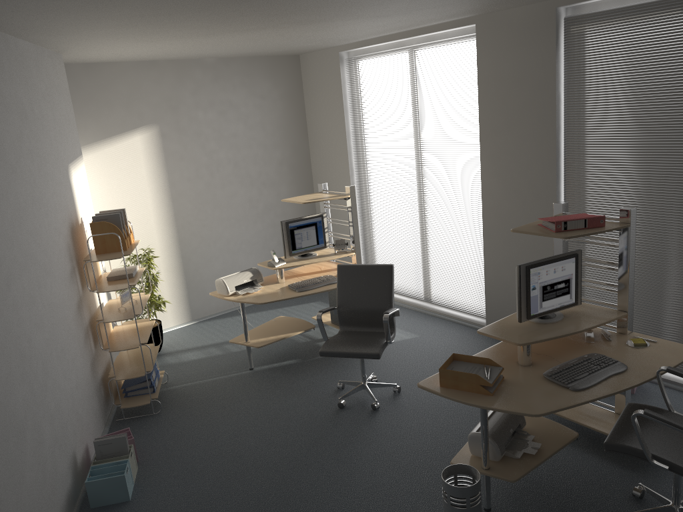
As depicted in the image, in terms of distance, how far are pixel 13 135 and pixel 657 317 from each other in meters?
4.76

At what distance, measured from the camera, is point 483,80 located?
533 cm

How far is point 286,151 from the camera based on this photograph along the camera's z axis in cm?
750

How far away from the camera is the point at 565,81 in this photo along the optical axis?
4.78 m

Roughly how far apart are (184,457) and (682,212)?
403 cm

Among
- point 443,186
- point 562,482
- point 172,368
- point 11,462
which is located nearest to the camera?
point 11,462

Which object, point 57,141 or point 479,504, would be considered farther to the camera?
point 57,141

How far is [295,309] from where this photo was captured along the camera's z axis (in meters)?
7.18

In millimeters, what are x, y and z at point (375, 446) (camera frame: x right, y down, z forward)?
(243, 1347, 4184)

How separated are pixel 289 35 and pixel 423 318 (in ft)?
10.6

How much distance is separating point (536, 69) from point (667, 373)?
8.75 feet

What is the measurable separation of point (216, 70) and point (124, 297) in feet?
10.2

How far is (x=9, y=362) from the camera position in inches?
123

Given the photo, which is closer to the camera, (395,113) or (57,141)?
(57,141)

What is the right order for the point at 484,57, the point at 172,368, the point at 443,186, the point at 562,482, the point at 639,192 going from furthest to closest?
the point at 443,186, the point at 172,368, the point at 484,57, the point at 639,192, the point at 562,482

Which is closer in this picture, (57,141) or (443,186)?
(57,141)

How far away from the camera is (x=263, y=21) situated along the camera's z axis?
170 inches

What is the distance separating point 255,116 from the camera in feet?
23.5

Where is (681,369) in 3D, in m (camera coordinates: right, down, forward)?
(2.63, 0.87, 4.57)

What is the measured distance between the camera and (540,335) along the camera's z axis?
11.8 feet

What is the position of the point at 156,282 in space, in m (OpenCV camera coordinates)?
(-1.96, 0.28, 6.26)

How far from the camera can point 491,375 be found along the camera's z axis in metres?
3.34

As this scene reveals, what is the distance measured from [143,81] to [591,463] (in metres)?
5.50
